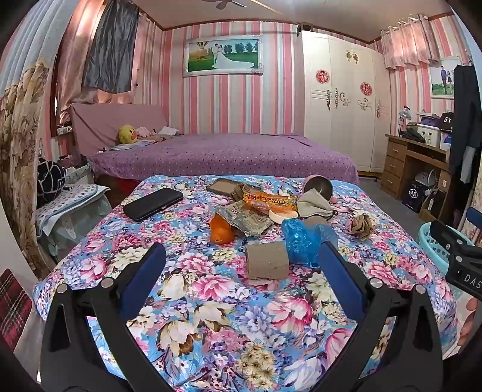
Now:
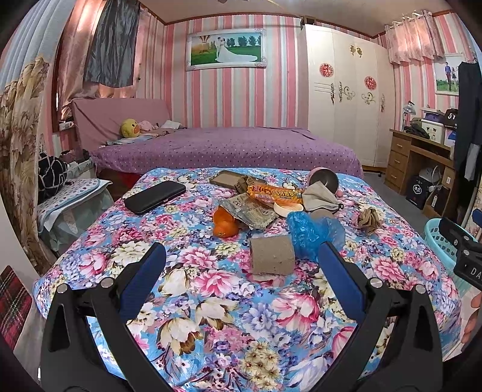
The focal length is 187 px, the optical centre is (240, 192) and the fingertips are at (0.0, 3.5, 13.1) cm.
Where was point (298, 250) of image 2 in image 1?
[292, 255]
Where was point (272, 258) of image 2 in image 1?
[267, 263]
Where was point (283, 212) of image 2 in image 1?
[278, 219]
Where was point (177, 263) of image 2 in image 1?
[176, 269]
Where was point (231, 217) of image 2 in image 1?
[227, 224]
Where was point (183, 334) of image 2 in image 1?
[182, 336]
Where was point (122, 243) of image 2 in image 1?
[122, 249]
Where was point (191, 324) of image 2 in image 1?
[190, 326]
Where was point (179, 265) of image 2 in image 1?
[178, 271]
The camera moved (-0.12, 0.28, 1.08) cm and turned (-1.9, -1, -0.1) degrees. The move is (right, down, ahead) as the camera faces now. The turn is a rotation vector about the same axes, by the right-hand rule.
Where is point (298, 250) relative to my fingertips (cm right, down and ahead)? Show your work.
Same point in image 1: (292, 255)
Lens distortion: small
With the camera's turn undone = (292, 255) rotated by (1.9, 1, 0.1) degrees = (295, 249)
Disparity in x = 295 - 298 = -3 px, too small to triangulate
Depth ~ 22.6 cm
Right of the camera ~ 7.5 cm
Down from the camera ~ 7.5 cm
Offset = (right, down, depth) - fingertips = (7.5, 7.5, 22.6) - (0.0, 3.5, 13.1) = (7.5, 4.0, 9.5) cm
Between the fingers? no
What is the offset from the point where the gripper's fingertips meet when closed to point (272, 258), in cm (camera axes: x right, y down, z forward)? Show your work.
Same point in image 1: (267, 263)
Lens distortion: small
With the camera's turn undone = (267, 263) rotated by (1.9, 1, 0.1) degrees = (270, 256)
Disparity in x = 270 - 272 = -2 px, too small to triangulate
Depth ~ 21.4 cm
Right of the camera ~ 3.8 cm
Down from the camera ~ 8.0 cm
Offset = (right, down, depth) - fingertips = (3.8, 8.0, 21.4) - (0.0, 3.5, 13.1) = (3.8, 4.5, 8.3) cm
Between the fingers? no
